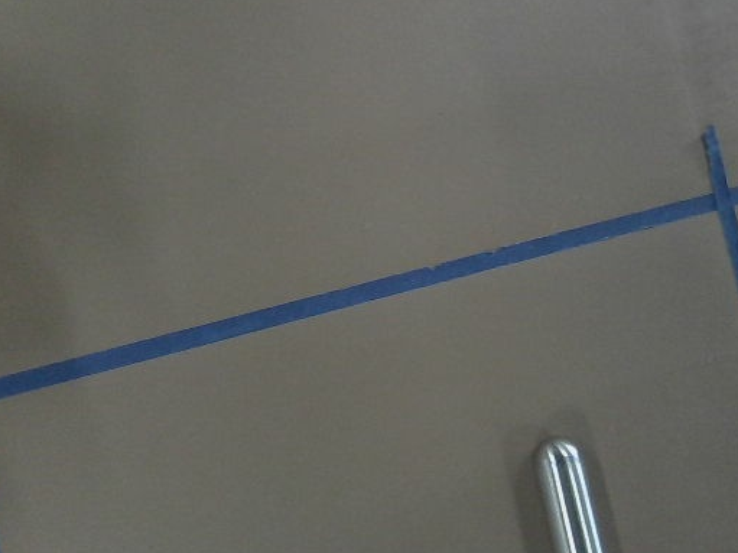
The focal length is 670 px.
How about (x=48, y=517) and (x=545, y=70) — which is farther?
(x=545, y=70)

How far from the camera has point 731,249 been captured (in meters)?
0.357

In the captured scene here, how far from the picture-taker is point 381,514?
0.333m

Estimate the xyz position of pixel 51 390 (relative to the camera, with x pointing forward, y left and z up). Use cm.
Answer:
(32.5, 15.0, -5.4)

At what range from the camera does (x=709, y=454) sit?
349mm

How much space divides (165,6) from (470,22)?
0.508 ft

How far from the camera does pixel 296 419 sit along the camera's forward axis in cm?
33.3

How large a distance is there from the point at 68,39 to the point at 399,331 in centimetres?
21.7

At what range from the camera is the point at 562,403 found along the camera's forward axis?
1.129 feet

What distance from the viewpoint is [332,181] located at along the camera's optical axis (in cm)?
34.2

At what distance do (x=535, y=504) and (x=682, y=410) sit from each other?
94 mm

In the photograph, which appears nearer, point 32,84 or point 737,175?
point 32,84

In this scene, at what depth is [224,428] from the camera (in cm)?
33.0

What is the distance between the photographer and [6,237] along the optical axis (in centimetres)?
32.8

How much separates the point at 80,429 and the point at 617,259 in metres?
0.282

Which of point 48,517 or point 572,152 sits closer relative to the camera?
point 48,517

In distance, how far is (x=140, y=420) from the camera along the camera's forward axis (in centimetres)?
32.8

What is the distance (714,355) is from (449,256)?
0.154m

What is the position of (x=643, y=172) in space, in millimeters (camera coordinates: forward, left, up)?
(355, -147, 56)

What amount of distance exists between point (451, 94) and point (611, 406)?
18.4cm

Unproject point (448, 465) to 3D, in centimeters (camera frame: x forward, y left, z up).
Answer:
(33.7, -4.0, -9.6)
